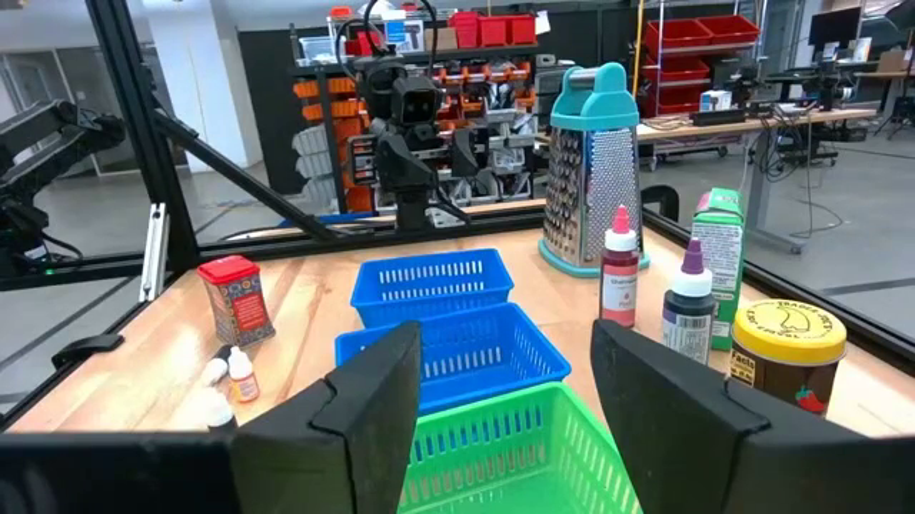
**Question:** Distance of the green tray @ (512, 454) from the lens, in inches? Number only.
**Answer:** 11.3

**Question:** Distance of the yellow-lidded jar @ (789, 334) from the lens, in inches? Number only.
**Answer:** 9.1

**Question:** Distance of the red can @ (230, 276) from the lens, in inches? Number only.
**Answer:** 17.7

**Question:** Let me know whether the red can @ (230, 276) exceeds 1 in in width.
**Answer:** yes

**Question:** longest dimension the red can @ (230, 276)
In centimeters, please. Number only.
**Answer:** 9.3

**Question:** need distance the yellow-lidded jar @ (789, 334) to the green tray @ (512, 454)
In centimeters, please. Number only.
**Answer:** 16.7

